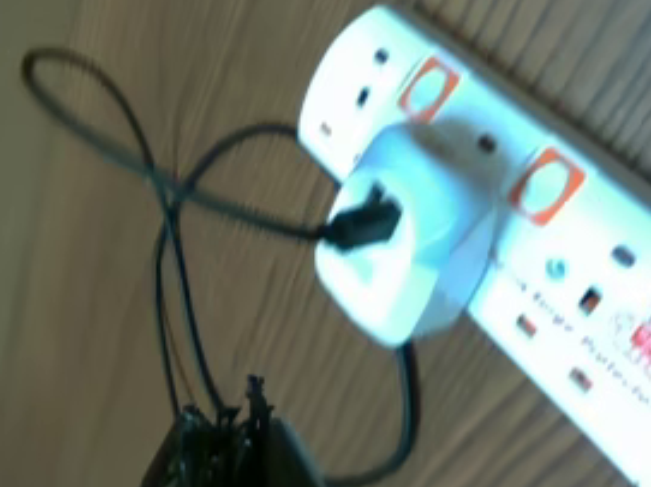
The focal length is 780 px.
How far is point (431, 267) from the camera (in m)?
0.24
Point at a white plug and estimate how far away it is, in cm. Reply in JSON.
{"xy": [404, 281], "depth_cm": 24.1}
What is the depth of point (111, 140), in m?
0.52
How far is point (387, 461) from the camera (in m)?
0.34
